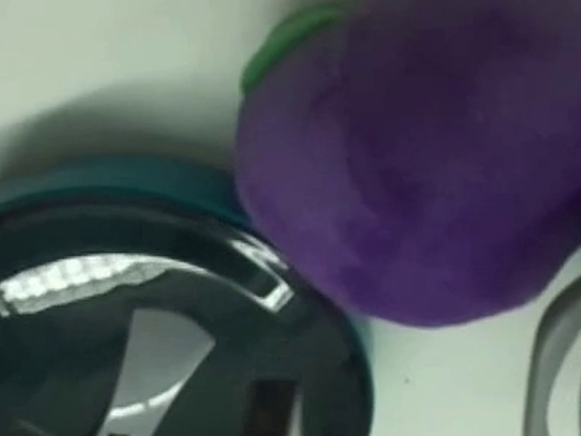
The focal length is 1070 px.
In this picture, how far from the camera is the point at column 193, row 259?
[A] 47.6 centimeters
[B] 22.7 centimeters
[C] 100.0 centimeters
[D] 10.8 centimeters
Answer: B
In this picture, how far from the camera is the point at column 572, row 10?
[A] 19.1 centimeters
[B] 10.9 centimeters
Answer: A
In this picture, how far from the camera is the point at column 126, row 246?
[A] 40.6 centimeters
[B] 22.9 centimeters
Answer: B
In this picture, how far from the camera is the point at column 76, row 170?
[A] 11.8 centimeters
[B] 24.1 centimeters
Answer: B
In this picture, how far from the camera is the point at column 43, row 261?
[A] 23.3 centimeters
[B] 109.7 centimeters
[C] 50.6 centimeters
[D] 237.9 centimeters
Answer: A
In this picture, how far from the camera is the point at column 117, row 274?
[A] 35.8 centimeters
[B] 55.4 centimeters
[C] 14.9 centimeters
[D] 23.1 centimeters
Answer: D
